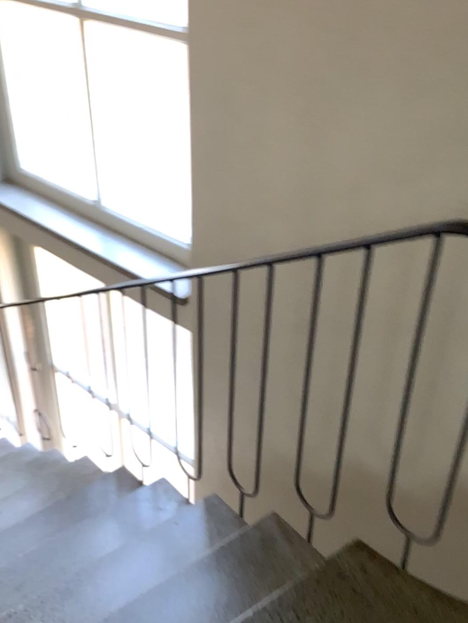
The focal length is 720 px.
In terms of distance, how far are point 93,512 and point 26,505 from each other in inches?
15.8

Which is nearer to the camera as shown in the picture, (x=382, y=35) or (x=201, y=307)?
(x=382, y=35)

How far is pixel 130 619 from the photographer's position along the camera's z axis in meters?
1.83

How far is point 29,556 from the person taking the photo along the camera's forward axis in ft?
7.87

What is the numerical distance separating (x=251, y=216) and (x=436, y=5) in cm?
88

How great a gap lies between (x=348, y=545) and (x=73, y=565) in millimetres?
902

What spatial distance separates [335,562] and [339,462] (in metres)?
0.30

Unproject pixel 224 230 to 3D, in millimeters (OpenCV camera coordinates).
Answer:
(-32, -275, 2446)

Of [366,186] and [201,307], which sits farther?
[201,307]

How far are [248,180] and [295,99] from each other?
1.09ft

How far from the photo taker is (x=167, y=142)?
2.82m

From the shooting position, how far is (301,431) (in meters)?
2.58

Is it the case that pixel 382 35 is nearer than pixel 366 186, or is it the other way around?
pixel 382 35

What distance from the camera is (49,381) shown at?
11.9 feet

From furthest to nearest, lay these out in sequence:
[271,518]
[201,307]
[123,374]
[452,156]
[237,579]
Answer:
[123,374] > [201,307] > [271,518] > [237,579] > [452,156]

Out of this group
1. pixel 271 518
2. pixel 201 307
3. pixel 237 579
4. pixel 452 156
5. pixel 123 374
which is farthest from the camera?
pixel 123 374

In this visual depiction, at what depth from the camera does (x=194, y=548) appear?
2179 mm

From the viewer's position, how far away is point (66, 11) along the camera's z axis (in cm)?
293

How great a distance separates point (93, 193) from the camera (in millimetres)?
3296

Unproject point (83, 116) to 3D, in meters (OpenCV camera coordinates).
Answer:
(-0.65, -0.84, 3.11)

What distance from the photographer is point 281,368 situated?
252cm

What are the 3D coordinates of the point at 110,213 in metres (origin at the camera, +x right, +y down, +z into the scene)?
(-0.56, -0.44, 3.26)

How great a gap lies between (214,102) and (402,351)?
0.95m
